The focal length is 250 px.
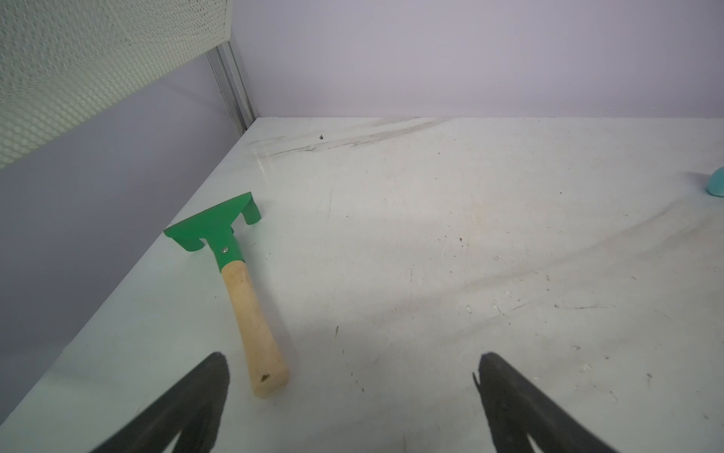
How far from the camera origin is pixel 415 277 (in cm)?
20.7

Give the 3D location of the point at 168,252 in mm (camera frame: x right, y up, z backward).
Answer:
(-181, -26, -246)

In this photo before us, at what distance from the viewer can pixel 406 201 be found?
0.27 m

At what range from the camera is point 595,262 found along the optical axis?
7.93 inches

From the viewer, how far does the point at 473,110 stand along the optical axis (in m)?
0.38

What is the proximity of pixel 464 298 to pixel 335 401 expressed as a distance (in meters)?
0.11

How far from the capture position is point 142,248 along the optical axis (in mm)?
268

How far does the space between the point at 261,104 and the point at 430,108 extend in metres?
0.28

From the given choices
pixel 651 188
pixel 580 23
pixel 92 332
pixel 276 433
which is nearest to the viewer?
pixel 276 433

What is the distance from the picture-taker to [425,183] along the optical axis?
0.924ft

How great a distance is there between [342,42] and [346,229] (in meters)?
0.27

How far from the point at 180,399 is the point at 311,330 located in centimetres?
11.8

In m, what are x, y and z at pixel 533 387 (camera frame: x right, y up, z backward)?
(0.053, -0.046, -0.076)

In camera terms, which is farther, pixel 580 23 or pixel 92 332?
pixel 580 23

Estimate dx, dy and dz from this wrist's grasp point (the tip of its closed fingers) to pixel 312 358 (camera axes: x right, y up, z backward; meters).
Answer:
(-0.030, -0.035, -0.077)

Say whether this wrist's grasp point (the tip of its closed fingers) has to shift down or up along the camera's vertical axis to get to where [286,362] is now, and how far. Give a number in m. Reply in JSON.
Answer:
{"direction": "down", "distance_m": 0.038}

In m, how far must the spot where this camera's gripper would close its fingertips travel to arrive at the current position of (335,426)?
0.08

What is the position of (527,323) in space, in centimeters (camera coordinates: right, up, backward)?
(11.9, -6.5, -17.6)

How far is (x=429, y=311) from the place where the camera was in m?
0.19

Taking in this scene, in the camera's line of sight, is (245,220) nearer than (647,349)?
No

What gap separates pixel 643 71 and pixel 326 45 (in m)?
0.41

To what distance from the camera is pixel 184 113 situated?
1.095 ft

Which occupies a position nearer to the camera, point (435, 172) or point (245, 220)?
point (245, 220)

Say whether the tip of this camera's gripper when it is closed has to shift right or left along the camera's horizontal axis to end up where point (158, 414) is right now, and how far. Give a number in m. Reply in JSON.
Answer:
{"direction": "left", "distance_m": 0.052}

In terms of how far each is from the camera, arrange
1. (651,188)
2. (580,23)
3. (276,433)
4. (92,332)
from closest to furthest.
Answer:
(276,433)
(92,332)
(651,188)
(580,23)

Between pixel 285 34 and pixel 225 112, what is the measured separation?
143 millimetres

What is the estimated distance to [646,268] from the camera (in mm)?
195
